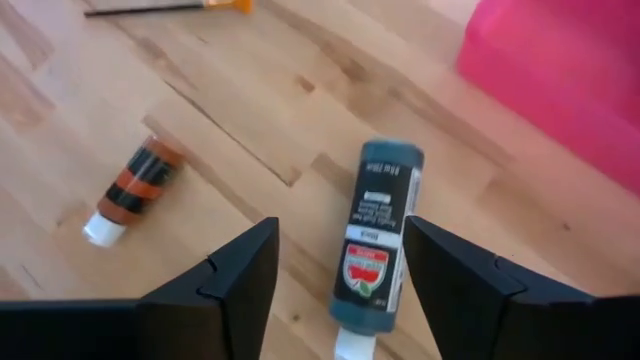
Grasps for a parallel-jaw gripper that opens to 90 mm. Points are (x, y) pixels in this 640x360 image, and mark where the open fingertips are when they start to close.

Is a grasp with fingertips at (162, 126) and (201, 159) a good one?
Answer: No

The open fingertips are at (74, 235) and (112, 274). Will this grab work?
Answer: No

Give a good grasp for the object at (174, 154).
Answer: [[101, 187], [171, 220]]

